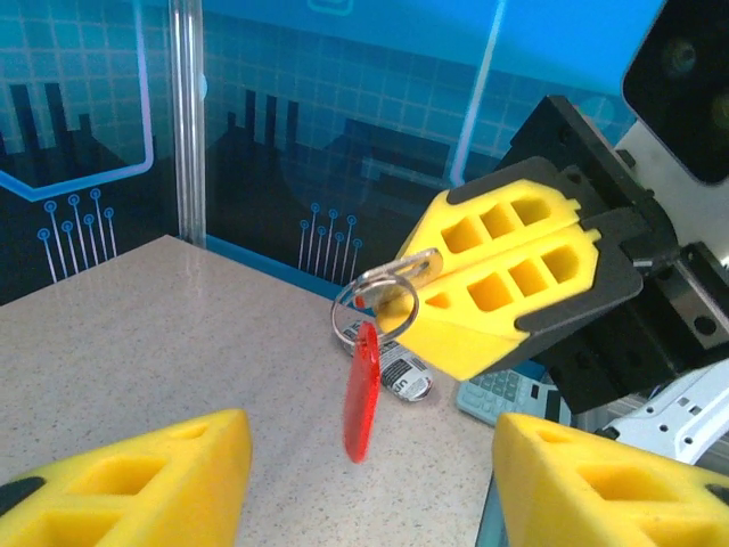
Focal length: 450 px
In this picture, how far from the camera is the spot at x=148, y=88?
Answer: Somewhere near 0.732 m.
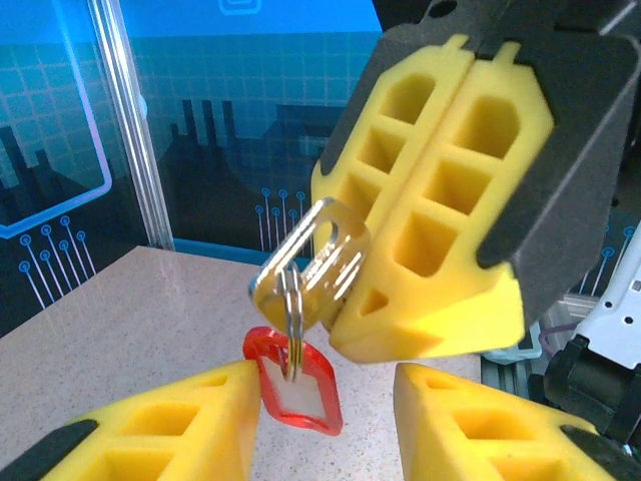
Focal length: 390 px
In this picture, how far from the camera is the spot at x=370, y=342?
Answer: Somewhere near 0.079 m.
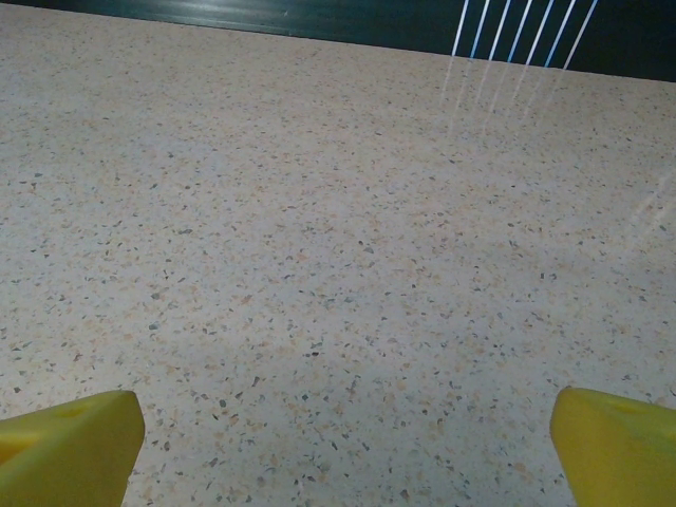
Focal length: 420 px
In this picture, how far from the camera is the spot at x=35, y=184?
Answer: Somewhere near 0.245 m.
